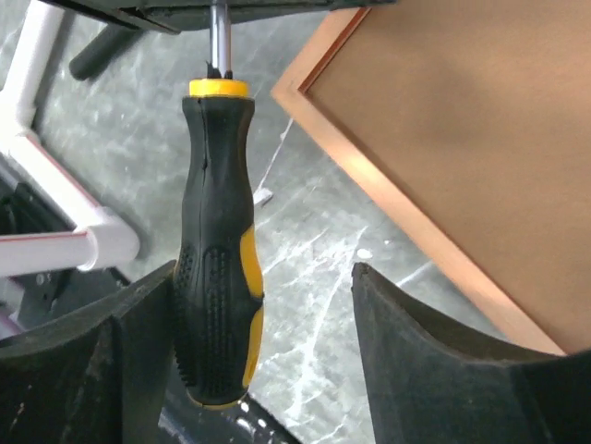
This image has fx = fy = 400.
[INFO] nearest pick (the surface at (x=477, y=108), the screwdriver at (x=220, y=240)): The screwdriver at (x=220, y=240)
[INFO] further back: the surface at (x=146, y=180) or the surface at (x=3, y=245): The surface at (x=146, y=180)
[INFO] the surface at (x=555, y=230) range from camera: 190 mm
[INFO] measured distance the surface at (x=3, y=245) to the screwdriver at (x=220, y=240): 194 mm
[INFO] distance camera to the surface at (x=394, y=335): 94 mm
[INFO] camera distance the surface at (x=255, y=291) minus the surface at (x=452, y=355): 55 mm
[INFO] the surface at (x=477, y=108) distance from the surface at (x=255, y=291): 152 mm
